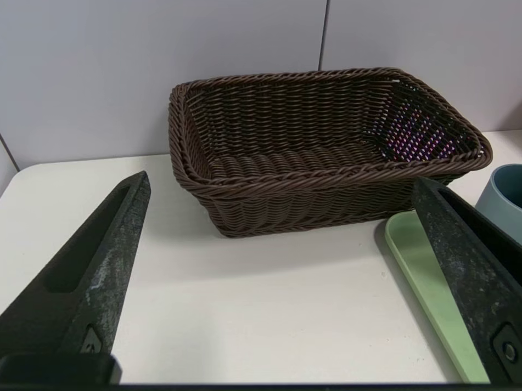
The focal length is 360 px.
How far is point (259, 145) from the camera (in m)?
0.464
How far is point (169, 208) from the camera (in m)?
0.408
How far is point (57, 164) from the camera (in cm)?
47.2
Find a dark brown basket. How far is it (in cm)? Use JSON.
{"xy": [303, 147], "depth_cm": 47.6}
